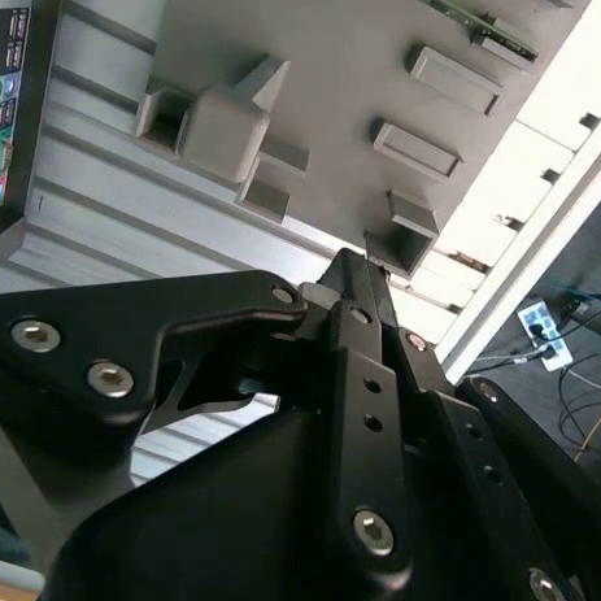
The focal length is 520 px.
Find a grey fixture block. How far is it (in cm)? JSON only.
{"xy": [449, 77], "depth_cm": 30.1}
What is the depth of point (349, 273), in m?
0.15
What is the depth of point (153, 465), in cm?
51.2
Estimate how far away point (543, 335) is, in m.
1.37
